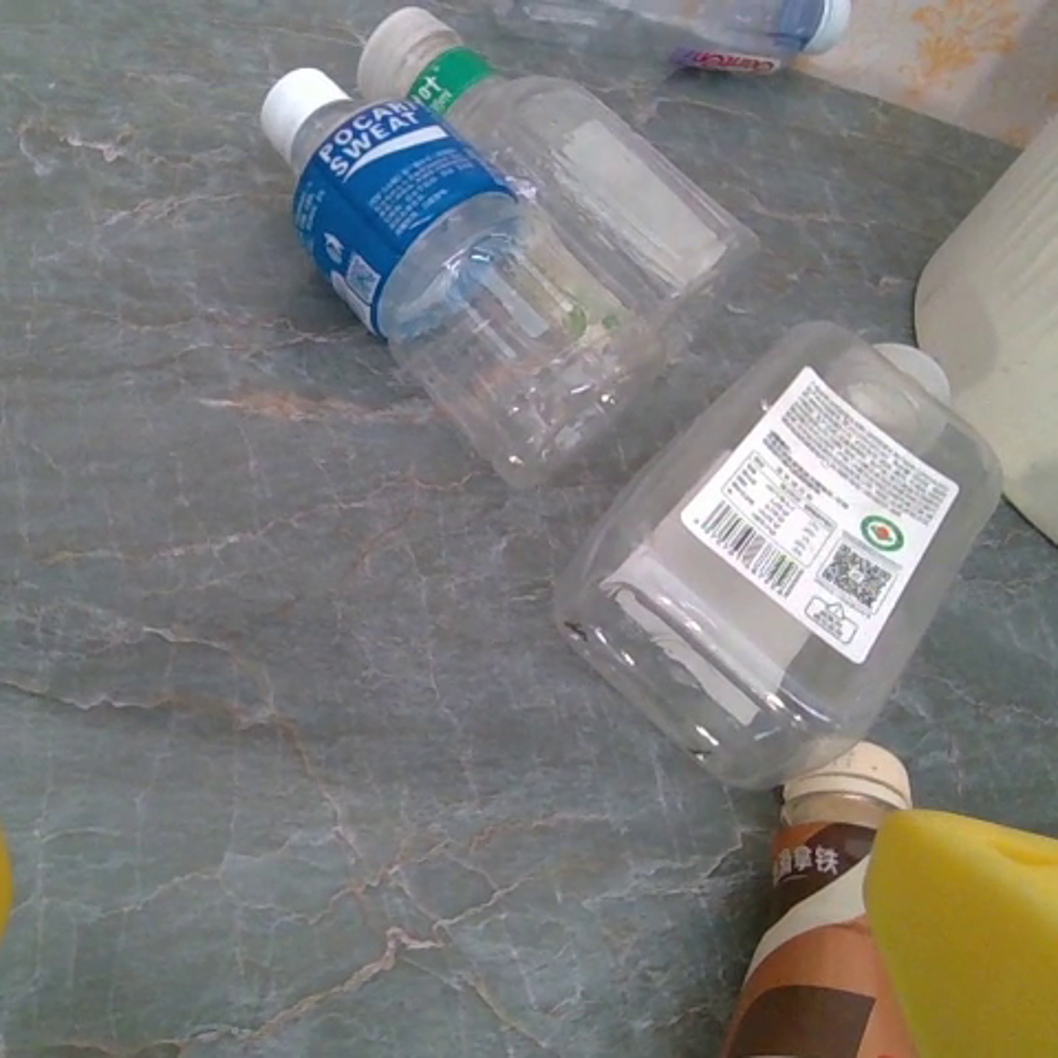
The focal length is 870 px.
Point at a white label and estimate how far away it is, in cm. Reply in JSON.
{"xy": [821, 508], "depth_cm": 24.9}
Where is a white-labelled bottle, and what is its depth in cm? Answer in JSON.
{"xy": [757, 589], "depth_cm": 22.7}
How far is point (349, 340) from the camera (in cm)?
30.1
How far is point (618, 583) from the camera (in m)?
0.227
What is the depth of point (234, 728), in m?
0.229
